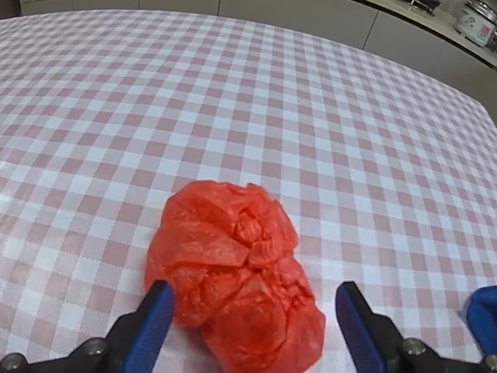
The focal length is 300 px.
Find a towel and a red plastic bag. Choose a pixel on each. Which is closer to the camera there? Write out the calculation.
Towel: pixel (493, 308), depth: about 17.4 cm
Red plastic bag: pixel (223, 245), depth: about 12.7 cm
Depths: 12.7 < 17.4
Closer: red plastic bag
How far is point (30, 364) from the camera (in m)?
0.065
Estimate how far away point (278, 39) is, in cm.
37.3
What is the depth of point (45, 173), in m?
0.186
